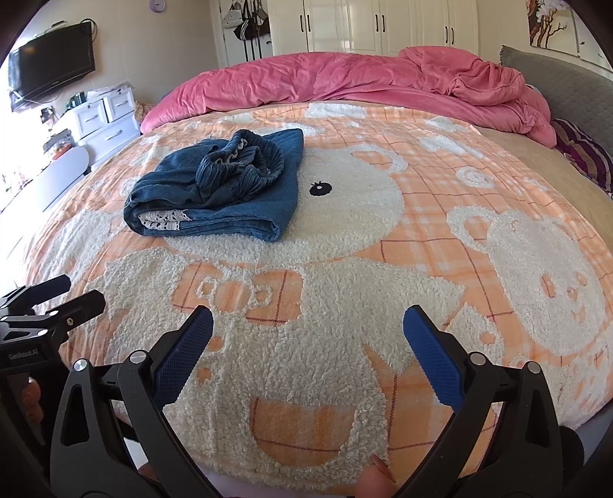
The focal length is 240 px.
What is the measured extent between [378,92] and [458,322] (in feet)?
2.511

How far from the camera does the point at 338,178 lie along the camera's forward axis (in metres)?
0.279

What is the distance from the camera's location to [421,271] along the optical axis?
16.3 cm

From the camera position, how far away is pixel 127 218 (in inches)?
8.00

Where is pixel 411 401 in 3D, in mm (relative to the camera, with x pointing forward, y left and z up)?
(101, -59, -88)

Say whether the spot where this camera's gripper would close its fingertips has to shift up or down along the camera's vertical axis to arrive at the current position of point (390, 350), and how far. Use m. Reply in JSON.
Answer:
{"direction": "down", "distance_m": 0.027}

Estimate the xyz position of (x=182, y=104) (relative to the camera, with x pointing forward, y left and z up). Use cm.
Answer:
(73.0, 49.7, 56.2)

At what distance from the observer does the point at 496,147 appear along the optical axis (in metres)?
0.379

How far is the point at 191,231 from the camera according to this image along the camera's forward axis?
0.212 meters

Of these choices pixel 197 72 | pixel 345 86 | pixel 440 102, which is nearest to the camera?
pixel 440 102

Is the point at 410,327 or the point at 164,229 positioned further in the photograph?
the point at 164,229

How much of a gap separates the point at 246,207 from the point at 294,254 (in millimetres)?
57

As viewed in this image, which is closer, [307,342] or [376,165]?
[307,342]

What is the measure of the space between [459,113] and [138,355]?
869mm

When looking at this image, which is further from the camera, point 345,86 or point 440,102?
point 345,86

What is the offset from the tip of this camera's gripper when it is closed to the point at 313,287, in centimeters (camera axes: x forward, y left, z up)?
(3.4, -0.4, 0.6)

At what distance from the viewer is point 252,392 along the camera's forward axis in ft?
0.372

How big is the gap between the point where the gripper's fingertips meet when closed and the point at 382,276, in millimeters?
66

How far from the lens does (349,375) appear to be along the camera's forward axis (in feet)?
0.384

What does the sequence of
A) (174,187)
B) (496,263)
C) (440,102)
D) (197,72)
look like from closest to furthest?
(496,263) < (174,187) < (440,102) < (197,72)

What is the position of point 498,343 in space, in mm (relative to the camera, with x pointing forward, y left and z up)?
(109, -130, -67)

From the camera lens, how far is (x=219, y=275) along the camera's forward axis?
177mm

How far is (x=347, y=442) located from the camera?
0.302 ft

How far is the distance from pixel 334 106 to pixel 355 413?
59.1 centimetres

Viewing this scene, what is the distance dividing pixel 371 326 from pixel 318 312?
3.5cm

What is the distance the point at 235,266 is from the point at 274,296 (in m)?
0.045

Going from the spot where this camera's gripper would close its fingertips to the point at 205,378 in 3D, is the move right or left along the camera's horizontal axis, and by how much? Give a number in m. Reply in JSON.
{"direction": "left", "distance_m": 0.063}
